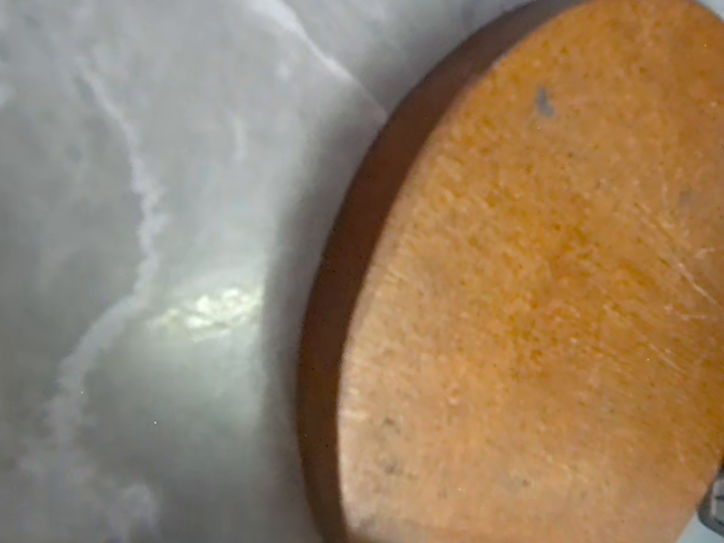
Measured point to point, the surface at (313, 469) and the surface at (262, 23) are 0.053 m apart.
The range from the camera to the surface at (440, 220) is 0.084 m.
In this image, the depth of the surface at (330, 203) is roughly 0.088 m.
